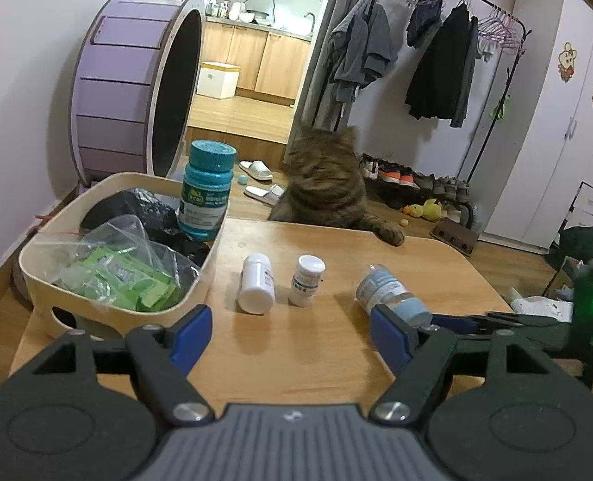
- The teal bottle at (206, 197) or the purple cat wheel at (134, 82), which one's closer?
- Closer: the teal bottle
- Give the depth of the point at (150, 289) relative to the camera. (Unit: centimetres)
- The camera is 21.2 cm from the point at (150, 289).
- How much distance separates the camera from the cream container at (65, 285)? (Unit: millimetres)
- About 194 mm from the camera.
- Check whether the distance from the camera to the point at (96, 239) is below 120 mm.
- No
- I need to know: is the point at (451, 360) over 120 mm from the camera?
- No
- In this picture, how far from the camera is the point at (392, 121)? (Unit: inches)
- 79.2 in from the camera.
